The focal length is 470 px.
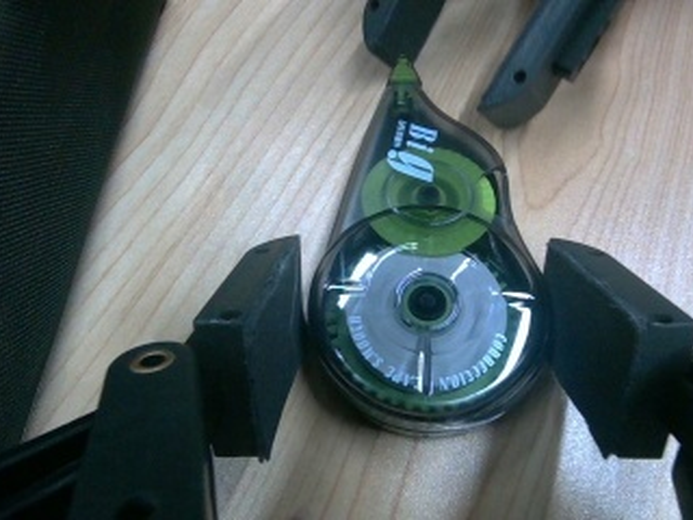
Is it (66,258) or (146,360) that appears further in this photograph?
(66,258)

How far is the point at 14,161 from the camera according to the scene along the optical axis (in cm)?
9.6

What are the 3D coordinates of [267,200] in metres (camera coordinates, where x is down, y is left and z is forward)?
(-0.016, 0.020, 0.125)

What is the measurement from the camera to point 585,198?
0.120 m

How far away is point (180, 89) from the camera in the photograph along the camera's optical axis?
14.7cm

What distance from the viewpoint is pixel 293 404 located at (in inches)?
3.87

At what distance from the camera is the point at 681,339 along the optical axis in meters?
0.060

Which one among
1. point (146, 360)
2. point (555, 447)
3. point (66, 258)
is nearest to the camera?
point (146, 360)

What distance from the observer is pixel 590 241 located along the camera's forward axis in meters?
0.113

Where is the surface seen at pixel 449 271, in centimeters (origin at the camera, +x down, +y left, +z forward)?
(0.2, -1.9, 8.7)

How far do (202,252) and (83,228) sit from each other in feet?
0.097

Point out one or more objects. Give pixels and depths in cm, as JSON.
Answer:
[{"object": "correction tape dispenser", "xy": [425, 287], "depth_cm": 8.6}]

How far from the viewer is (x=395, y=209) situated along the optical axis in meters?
0.093

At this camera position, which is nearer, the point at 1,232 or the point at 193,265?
the point at 1,232

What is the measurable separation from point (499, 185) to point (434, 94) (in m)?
0.057

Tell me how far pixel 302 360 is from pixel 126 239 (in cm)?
6.0

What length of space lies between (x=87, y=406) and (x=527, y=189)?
0.115 meters

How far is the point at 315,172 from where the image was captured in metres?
0.128
